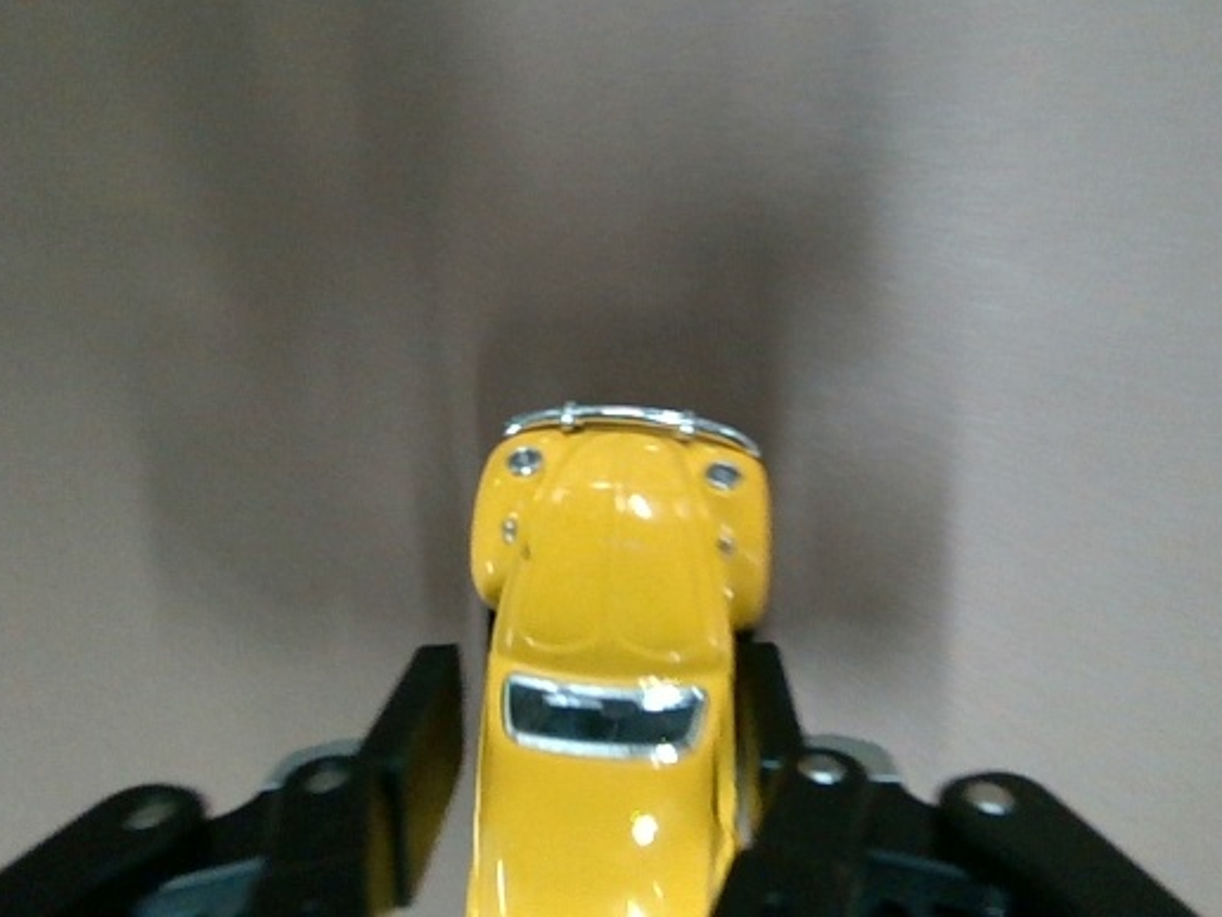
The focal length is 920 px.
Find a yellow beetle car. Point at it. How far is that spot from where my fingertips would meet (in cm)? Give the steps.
Where the fingertips would meet: pixel (596, 686), depth ≈ 16.4 cm
Yellow beetle car: pixel (621, 520), depth ≈ 13.3 cm
Forward = object depth − fingertip depth = 13.3 − 16.4 = -3.1 cm
Right of the fingertips ≈ 0.6 cm
Down from the fingertips ≈ -3.5 cm
Distance = √(forward² + right² + down²) = √((-3.1)² + 0.6² + (-3.5)²) = 4.7 cm
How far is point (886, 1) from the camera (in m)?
0.15
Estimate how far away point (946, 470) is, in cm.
15.6
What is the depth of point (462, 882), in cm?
17.3
